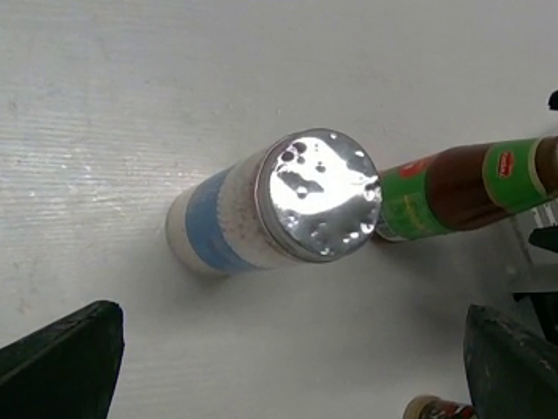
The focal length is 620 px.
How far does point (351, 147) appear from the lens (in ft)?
0.915

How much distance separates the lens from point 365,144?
0.464 meters

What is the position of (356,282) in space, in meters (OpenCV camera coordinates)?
(0.056, 0.053, 0.444)

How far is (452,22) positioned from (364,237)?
31.8 cm

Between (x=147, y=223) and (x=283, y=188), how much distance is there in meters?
0.151

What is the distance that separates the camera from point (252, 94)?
42.9cm

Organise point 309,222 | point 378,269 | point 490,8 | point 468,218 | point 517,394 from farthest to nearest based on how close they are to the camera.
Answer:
point 490,8 > point 378,269 > point 468,218 > point 309,222 > point 517,394

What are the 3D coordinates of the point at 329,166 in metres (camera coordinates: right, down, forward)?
(0.022, -0.018, 0.271)

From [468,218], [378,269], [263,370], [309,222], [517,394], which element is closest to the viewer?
[517,394]

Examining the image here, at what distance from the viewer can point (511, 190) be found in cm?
33.0

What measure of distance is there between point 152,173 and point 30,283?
0.317 feet

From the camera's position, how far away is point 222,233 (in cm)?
30.8

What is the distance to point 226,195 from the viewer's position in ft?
0.971

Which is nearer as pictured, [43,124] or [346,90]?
[43,124]

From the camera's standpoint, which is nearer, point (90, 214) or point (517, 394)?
point (517, 394)

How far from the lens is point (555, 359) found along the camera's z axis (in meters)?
0.101

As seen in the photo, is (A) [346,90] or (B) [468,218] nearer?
(B) [468,218]

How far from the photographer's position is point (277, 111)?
1.431 ft

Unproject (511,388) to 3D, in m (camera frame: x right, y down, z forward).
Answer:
(0.043, 0.033, 0.110)

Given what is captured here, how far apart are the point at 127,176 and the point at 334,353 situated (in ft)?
0.599

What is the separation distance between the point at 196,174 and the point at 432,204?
0.492 feet

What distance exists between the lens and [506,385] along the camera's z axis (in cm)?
11.2

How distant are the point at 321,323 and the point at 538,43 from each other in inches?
13.46
